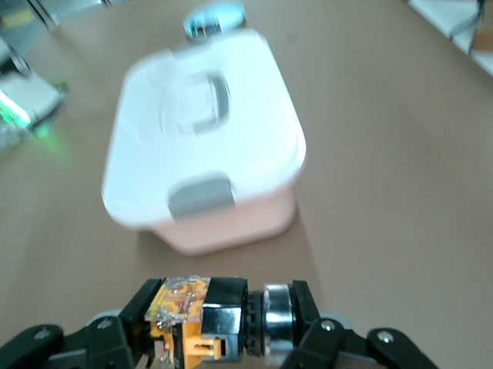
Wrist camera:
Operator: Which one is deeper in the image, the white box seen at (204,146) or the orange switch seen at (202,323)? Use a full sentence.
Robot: Of the two, the orange switch seen at (202,323) and the white box seen at (204,146), the farther is the white box.
